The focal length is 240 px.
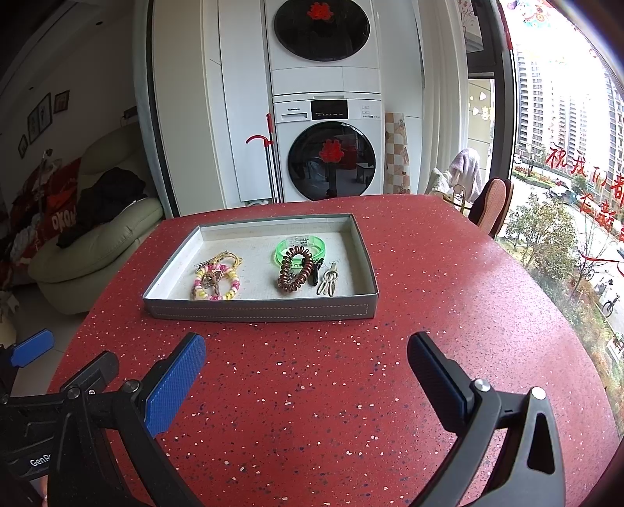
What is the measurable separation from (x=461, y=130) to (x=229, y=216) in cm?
109.0

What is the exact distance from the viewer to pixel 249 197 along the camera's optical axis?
1393 mm

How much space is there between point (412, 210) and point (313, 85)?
3.181 ft

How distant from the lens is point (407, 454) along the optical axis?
13.3 centimetres

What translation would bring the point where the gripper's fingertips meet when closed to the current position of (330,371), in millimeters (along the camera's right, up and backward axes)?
(22, -63, -80)

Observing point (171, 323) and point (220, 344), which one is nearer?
point (220, 344)

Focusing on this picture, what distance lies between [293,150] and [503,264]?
1.163 metres

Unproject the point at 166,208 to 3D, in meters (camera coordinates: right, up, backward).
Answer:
(-0.729, 0.303, -1.081)

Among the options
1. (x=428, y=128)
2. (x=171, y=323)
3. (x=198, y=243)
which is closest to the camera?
(x=171, y=323)

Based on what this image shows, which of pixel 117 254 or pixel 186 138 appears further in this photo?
pixel 186 138

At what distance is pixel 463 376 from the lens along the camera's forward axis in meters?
0.062

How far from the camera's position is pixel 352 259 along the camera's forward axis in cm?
35.1

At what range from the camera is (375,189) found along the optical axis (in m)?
1.343

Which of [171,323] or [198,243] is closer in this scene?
[171,323]

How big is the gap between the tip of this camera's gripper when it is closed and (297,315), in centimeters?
12.9

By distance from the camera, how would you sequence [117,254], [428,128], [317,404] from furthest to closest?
[428,128] > [117,254] > [317,404]

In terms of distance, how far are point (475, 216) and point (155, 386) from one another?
3.257ft

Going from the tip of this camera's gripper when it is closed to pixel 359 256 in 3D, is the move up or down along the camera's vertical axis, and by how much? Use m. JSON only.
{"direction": "up", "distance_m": 0.051}

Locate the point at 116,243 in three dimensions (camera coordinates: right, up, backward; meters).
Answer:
(-0.791, 0.095, -0.772)

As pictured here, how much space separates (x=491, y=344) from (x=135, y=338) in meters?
0.439

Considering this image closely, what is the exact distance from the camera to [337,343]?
0.237 m

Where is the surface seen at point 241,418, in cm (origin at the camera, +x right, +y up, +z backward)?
(-5.5, -13.3, -17.3)

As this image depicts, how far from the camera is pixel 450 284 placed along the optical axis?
0.289 metres

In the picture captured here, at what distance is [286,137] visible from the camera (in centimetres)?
115.4

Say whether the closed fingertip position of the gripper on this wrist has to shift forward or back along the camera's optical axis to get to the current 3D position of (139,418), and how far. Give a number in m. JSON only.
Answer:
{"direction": "back", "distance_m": 0.083}

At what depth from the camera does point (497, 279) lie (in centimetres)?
28.2

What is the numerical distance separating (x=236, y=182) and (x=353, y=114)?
2.516ft
